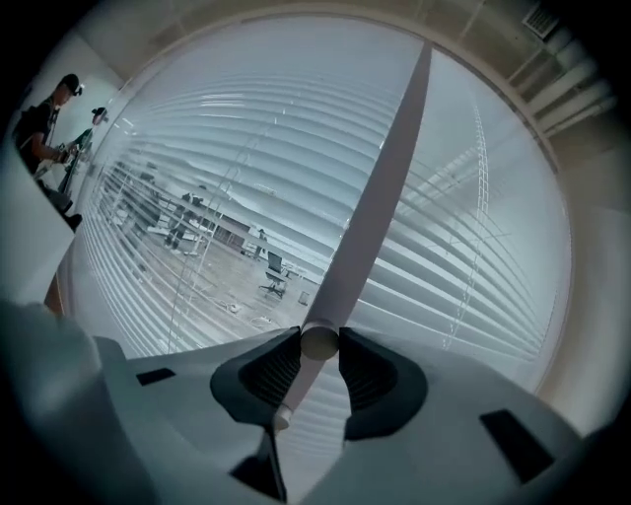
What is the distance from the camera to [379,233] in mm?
113

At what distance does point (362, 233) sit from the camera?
0.379 feet

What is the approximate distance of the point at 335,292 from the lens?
12.3 cm

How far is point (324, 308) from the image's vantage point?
12.2cm

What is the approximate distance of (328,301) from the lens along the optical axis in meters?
0.122

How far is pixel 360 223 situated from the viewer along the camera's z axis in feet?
0.369

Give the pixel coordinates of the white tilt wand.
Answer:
(319, 343)

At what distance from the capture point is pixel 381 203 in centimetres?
11.3

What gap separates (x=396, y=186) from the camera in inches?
4.50
